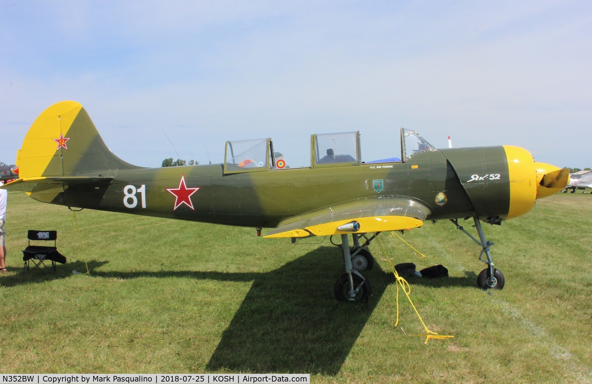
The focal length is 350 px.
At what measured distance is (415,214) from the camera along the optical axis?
15.7ft

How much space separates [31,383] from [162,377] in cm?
134

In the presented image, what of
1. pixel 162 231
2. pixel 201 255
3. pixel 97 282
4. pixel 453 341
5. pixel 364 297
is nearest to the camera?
pixel 453 341

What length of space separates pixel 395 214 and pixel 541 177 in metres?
2.80

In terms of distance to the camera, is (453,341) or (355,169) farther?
(355,169)

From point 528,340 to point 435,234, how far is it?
620 centimetres

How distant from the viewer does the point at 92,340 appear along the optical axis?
442 cm

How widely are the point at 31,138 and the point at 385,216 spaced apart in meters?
6.78

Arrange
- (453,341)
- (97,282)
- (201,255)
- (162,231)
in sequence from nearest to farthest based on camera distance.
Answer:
1. (453,341)
2. (97,282)
3. (201,255)
4. (162,231)

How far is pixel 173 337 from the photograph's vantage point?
450 centimetres

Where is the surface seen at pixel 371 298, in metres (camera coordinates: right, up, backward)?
(1.19, -1.68, -5.52)

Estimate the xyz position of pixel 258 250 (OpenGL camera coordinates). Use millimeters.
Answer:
(-926, -1444, -8695)

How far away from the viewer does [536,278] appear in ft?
20.4

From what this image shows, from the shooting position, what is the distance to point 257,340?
4.40m

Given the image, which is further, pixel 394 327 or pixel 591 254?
pixel 591 254

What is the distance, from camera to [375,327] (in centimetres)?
460

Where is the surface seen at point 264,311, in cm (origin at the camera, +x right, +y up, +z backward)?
(-46, -176, -516)

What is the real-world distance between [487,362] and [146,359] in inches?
149

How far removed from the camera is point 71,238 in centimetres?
1021

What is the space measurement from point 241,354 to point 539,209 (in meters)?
15.4

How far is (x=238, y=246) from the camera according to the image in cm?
916

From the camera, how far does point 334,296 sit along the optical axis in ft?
18.3

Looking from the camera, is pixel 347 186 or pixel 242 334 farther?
pixel 347 186
